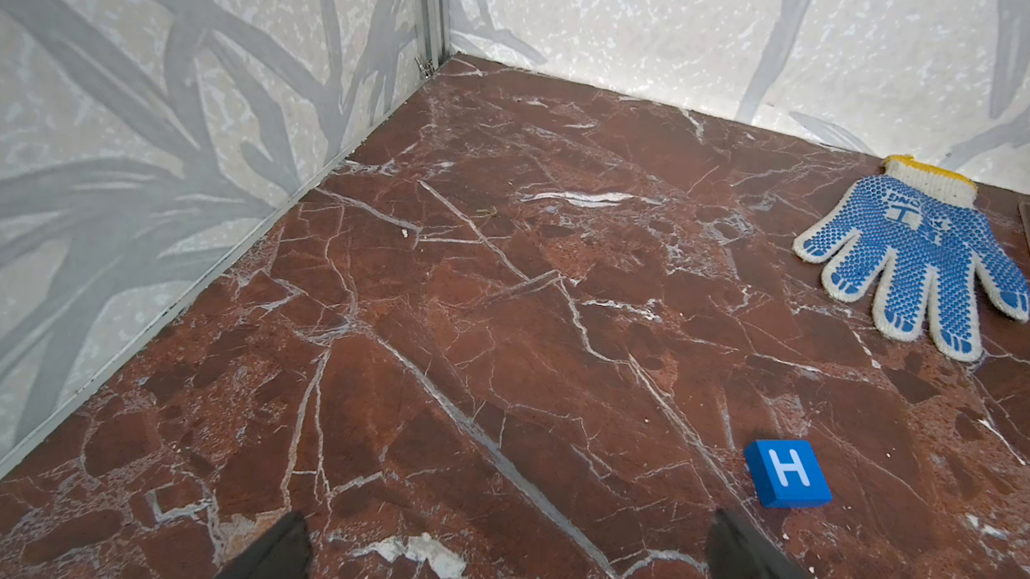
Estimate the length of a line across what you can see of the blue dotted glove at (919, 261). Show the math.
Actual span ~ 15.0 cm
Edge pixels: (855, 182), (980, 335)
Span in pixels = sqrt((980 - 855)**2 + (335 - 182)**2) = 198 px
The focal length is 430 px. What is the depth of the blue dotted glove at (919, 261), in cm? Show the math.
Depth = focal length * actual span / span in pixels = 430 * 15.0 / 198 = 32.6 cm
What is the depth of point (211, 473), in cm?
22.8
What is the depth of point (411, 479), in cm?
23.1
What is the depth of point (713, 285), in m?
0.323
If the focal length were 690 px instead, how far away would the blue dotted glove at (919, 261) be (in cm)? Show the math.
Depth = focal length * actual span / span in pixels = 690 * 15.0 / 198 = 52.3 cm
